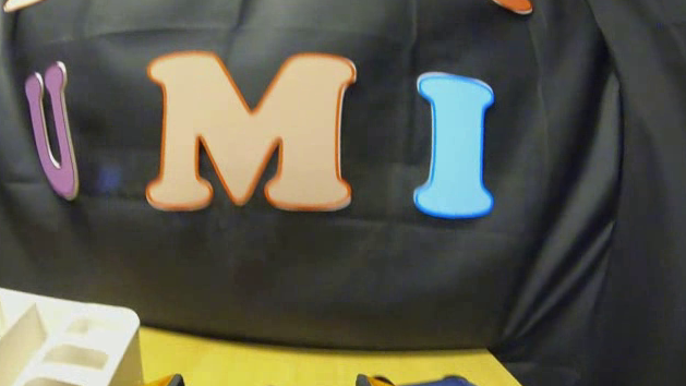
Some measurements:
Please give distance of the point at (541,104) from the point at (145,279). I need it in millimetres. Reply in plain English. The vector from the point at (541,104) to the point at (145,279) has a length of 960 mm.
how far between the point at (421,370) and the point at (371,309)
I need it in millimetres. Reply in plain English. The distance separating the point at (421,370) and the point at (371,309) is roughly 187 mm.
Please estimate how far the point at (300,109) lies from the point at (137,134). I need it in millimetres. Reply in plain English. The real-world distance between the point at (300,109) and the point at (137,134) is approximately 304 mm.
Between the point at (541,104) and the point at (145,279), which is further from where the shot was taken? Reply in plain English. When the point at (145,279) and the point at (541,104) are compared by camera distance, the farther is the point at (541,104).
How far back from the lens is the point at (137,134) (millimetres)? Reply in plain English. The distance from the camera to the point at (137,134) is 562 mm.
